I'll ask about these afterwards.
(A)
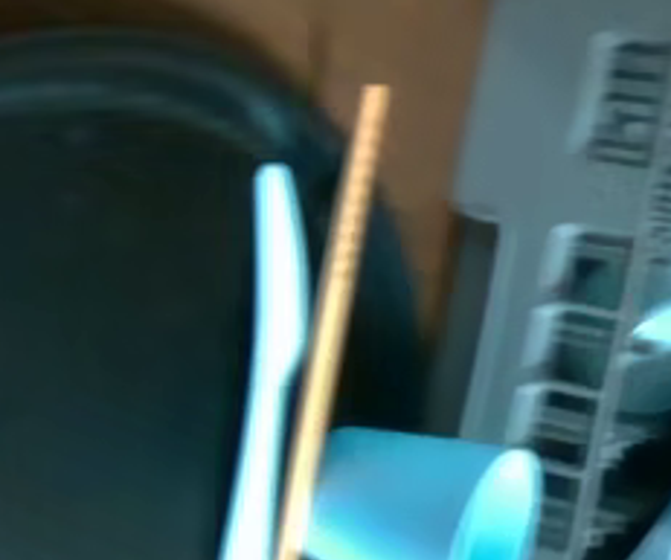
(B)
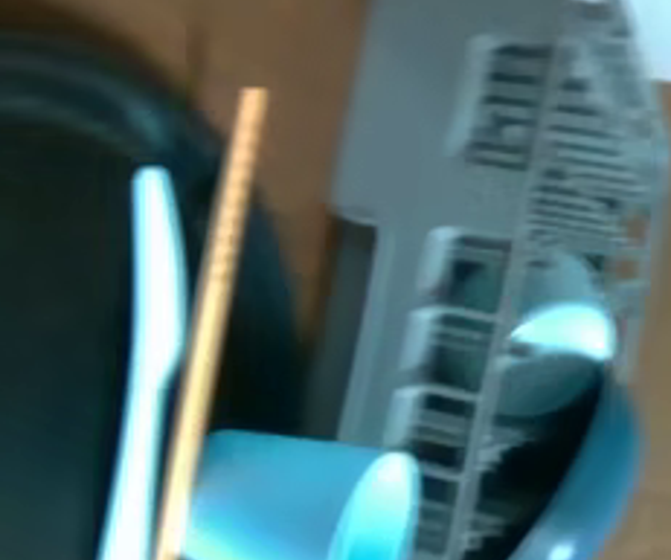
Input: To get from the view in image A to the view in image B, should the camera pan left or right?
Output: Right
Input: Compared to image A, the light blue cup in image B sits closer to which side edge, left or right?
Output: Left
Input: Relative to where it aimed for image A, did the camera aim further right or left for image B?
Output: Right
